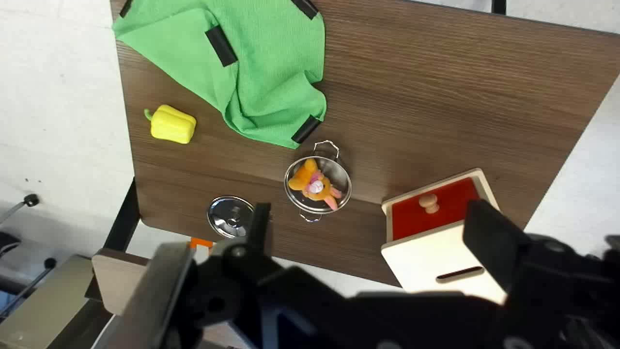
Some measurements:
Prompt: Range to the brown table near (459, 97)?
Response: approx. 45.2cm

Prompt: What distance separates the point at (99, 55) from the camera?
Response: approx. 139.2cm

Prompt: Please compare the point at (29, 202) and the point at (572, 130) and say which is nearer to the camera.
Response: the point at (572, 130)

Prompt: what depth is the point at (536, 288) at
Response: approx. 8.9cm

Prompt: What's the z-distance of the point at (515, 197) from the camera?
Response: approx. 50.6cm

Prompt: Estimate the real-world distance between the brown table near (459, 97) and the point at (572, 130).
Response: approx. 14.4cm

